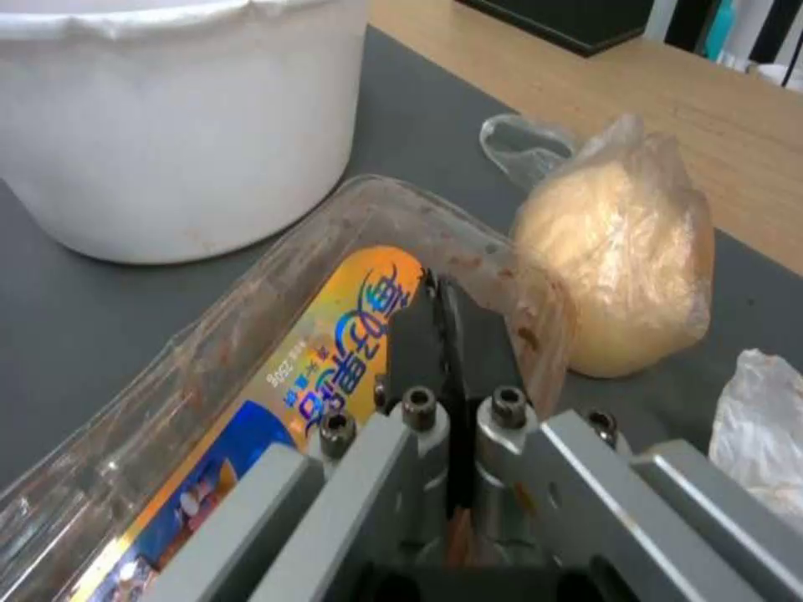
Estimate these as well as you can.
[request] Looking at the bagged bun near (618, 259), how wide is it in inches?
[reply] 2.5
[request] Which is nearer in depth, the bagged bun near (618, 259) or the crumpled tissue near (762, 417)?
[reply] crumpled tissue
